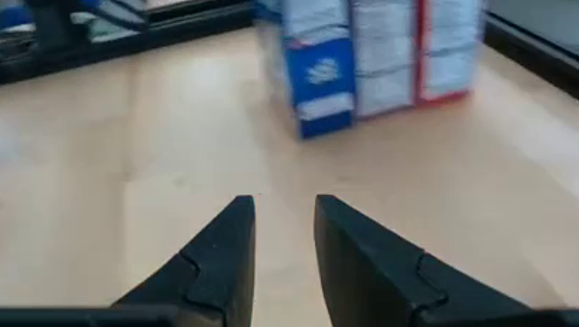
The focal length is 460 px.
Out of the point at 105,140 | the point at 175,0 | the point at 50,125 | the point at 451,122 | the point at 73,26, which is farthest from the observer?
the point at 175,0

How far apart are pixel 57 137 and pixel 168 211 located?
0.470 feet

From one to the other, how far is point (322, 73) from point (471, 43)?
3.98 inches

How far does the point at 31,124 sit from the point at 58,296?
198mm

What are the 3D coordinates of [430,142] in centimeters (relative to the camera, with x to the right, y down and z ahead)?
(8.7, -1.3, 29.8)

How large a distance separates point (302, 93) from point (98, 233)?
0.490 feet

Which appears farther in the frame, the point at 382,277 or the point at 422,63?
the point at 422,63

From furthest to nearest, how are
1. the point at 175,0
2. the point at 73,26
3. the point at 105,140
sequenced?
1. the point at 175,0
2. the point at 73,26
3. the point at 105,140

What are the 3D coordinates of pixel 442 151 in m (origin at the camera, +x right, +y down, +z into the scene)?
(0.092, -0.008, 0.291)

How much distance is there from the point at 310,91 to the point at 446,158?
9.0 centimetres

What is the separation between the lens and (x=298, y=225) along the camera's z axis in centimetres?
25.4

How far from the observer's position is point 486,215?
248 mm

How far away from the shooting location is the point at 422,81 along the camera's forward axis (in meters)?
0.313

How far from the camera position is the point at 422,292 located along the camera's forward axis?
65mm

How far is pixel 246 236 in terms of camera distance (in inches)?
3.25

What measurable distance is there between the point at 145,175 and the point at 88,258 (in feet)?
0.231

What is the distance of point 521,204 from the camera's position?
0.252 m

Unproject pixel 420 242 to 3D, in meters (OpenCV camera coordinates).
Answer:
(0.064, 0.038, 0.238)

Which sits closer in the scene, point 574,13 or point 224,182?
point 224,182

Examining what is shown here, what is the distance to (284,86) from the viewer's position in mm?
297

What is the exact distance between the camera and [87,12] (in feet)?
1.440

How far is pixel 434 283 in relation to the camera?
0.067 metres

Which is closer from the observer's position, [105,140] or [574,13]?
[105,140]
